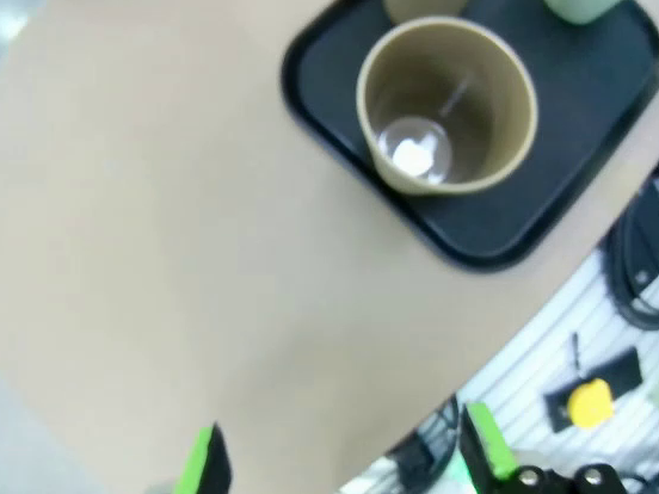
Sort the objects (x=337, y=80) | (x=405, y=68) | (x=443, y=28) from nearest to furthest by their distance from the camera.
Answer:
(x=443, y=28), (x=405, y=68), (x=337, y=80)

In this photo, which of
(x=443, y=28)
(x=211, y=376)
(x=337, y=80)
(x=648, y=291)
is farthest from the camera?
(x=648, y=291)

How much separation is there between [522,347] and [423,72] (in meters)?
0.374

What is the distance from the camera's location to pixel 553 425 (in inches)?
19.33

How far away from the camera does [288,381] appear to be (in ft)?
1.216

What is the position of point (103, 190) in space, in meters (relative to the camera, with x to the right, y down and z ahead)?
(-0.212, -0.055, 0.371)

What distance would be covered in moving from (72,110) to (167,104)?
0.112m

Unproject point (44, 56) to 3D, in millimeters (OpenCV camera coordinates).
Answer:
(-304, -210, 368)

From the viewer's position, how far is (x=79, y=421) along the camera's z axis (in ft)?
1.295

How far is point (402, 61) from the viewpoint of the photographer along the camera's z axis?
0.232 m

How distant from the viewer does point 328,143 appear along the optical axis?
351 millimetres

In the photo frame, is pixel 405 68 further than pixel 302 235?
No

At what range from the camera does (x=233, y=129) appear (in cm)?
35.8

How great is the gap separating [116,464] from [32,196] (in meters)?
0.303

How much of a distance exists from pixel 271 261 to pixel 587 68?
1.105 feet

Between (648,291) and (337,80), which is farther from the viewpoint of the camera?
(648,291)

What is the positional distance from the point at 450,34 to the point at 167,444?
424mm

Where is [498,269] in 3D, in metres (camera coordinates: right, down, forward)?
(0.138, 0.017, 0.337)

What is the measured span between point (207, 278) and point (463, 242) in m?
0.220

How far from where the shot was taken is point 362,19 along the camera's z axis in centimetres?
33.8

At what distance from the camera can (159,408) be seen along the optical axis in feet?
1.259

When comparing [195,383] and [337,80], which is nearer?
[337,80]

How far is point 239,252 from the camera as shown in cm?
36.5
